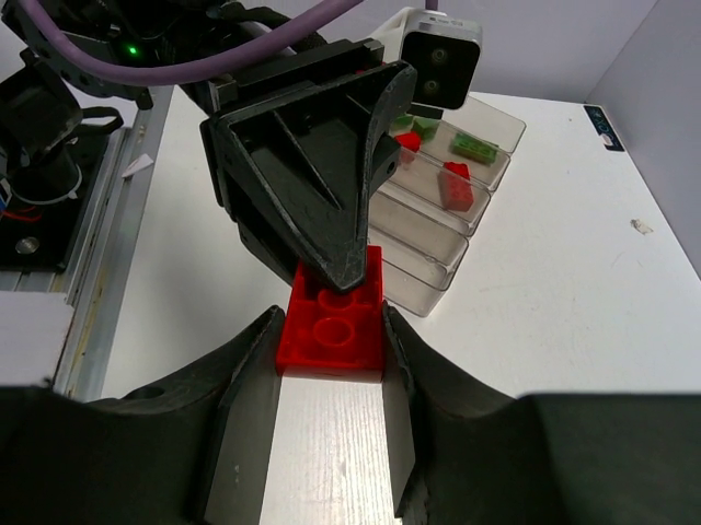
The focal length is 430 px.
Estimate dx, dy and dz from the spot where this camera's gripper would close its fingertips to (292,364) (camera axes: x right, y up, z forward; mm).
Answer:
(-11, -12, -20)

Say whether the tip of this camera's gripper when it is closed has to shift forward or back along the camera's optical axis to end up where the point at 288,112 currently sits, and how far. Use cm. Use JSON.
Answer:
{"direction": "forward", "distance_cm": 2.4}

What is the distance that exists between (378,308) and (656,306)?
527 millimetres

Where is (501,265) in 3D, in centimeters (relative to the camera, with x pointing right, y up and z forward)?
(18.1, 0.4, 51.8)

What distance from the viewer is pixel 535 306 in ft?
1.618

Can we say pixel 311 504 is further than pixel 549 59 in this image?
No

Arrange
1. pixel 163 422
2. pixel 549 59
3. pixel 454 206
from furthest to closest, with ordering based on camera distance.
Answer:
pixel 549 59, pixel 454 206, pixel 163 422

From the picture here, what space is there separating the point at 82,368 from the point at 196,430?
386mm

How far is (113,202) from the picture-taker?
47.8 centimetres

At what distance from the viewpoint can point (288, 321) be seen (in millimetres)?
141

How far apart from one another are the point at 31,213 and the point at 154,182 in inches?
4.98

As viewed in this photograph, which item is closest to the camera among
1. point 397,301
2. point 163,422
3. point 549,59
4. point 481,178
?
point 163,422

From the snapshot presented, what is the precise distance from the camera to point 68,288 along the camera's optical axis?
1.355 feet

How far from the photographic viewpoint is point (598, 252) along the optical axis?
1.826 feet

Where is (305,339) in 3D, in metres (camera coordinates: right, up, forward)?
(-0.015, -0.022, 0.136)

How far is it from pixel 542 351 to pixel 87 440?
0.487 metres

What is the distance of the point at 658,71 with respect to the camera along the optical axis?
0.634 m

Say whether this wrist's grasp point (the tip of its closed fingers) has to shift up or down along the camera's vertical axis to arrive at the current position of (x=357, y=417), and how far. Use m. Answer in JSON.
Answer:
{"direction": "down", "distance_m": 0.120}

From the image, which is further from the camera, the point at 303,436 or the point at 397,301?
the point at 397,301

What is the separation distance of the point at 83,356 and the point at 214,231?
0.579 feet

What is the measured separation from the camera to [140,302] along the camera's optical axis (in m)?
0.419

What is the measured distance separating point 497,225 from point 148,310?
0.421m

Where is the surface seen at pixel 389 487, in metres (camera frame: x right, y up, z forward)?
(0.033, -0.188, 0.367)

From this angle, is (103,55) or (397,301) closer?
(103,55)

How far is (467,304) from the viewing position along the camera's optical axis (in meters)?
0.480

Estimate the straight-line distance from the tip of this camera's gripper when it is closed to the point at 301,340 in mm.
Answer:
18

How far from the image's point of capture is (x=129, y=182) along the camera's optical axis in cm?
49.9
